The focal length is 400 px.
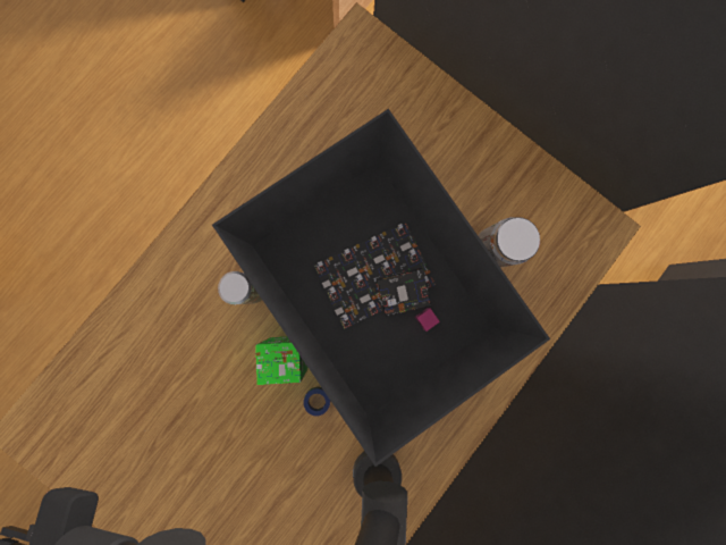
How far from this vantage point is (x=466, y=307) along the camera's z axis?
2.568 feet

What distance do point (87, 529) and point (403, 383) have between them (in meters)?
0.505

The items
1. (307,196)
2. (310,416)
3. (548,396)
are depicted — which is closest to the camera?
(307,196)

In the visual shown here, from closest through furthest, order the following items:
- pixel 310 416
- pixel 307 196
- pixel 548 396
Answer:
pixel 307 196 → pixel 310 416 → pixel 548 396

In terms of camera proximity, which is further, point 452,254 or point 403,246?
point 403,246

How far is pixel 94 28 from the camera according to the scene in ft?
5.739

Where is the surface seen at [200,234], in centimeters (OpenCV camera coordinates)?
(-31.3, -7.3, 77.6)

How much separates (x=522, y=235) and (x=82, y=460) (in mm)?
887

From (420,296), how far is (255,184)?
0.385m

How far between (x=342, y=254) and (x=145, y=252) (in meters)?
0.375

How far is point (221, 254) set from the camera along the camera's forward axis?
2.541 feet

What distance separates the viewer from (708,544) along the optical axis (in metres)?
0.510

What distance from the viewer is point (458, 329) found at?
0.779m

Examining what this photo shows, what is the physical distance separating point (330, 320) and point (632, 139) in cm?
66.0

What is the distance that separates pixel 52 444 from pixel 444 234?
80.7 centimetres

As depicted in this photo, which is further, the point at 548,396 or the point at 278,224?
the point at 548,396

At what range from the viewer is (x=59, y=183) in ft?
5.580

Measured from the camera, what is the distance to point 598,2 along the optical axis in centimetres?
58.6

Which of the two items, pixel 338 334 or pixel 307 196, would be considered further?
pixel 338 334

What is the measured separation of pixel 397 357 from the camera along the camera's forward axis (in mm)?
772

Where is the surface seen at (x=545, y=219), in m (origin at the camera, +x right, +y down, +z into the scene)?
(0.363, -0.105, 0.803)

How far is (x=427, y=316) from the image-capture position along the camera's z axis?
0.749 meters

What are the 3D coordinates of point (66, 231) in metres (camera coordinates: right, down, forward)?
(-1.243, -0.174, 1.689)
